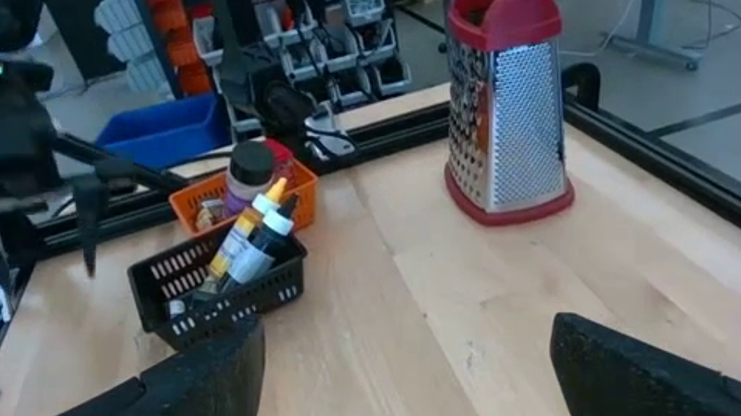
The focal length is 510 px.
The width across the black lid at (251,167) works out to forty-three millimetres.
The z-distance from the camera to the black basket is five hundred sixteen millimetres.
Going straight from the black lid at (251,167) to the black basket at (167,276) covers one hundred forty-one millimetres.
